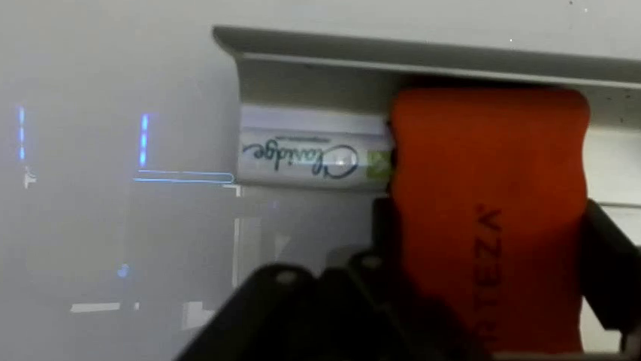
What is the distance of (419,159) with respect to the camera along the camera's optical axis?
0.145m

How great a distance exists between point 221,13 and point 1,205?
92 millimetres

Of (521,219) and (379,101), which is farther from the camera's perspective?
(379,101)

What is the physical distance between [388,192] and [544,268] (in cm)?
5.6

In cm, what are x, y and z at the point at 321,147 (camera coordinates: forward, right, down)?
(17.3, 0.1, -1.0)

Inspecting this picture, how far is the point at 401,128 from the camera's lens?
0.147 metres

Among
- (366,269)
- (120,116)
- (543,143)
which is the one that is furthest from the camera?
(120,116)

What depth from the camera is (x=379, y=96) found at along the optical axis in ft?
0.527

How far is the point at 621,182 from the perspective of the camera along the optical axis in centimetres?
17.1

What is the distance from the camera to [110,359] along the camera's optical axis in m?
0.187

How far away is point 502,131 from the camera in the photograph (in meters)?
0.143

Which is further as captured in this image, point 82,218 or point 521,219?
point 82,218

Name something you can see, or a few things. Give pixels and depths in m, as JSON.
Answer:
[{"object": "long pale grey tray", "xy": [638, 161], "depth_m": 0.170}]

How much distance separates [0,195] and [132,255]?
4.5 centimetres

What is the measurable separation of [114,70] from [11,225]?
59 millimetres

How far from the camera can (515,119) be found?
143 mm

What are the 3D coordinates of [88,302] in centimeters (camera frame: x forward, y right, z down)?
(18.6, -7.3, 3.9)

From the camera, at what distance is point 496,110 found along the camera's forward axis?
0.470 ft
